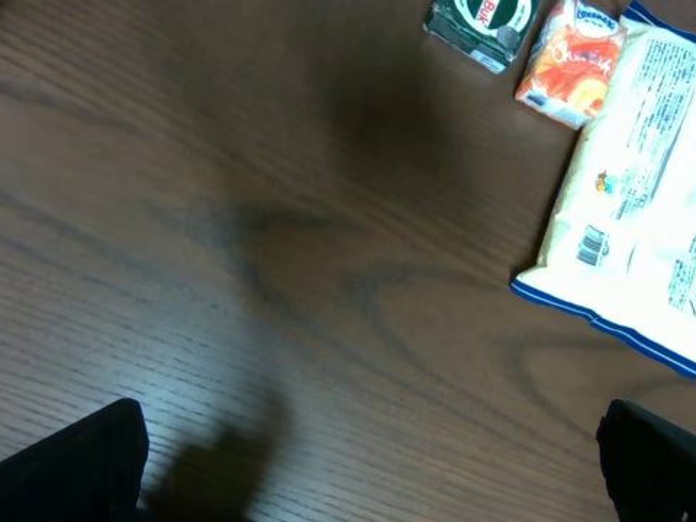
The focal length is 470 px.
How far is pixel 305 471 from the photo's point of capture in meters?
0.27

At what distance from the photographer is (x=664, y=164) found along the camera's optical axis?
0.29 m

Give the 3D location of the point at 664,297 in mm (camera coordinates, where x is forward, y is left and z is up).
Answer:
(284, -198, -23)

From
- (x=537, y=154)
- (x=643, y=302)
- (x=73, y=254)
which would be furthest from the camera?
(x=537, y=154)

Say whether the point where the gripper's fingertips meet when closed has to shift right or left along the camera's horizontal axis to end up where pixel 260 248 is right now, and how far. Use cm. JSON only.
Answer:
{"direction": "left", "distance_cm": 5.4}

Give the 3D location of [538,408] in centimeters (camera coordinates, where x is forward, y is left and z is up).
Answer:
(30.8, -12.8, -9.9)

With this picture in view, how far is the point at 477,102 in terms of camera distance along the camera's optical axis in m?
0.31

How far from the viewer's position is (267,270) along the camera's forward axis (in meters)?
0.28

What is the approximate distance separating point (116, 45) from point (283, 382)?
212 millimetres

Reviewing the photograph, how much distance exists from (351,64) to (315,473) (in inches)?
9.83

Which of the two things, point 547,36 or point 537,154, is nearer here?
point 547,36

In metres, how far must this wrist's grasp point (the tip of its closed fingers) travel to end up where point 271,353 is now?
0.19

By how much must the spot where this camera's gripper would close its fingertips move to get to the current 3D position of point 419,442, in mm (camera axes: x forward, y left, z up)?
(195, -42, -79)

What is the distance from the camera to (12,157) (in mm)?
253

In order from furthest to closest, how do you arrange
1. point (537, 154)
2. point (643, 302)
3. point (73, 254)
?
point (537, 154)
point (643, 302)
point (73, 254)

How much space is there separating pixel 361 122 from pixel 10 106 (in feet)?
0.63

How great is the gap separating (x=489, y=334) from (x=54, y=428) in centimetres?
25.4

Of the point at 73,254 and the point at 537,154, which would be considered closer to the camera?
the point at 73,254

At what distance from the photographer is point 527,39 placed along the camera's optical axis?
316 mm

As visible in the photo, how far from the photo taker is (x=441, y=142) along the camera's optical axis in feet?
1.00

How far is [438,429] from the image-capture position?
29.3cm

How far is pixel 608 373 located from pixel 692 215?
0.12m

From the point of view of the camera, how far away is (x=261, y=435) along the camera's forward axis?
270 mm

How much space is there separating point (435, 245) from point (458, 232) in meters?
0.02

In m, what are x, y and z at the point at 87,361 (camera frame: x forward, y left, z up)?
(0.254, 0.138, -0.054)

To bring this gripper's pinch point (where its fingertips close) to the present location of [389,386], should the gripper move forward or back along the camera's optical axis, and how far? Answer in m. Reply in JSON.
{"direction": "forward", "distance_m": 0.193}

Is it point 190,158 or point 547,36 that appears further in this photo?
point 547,36
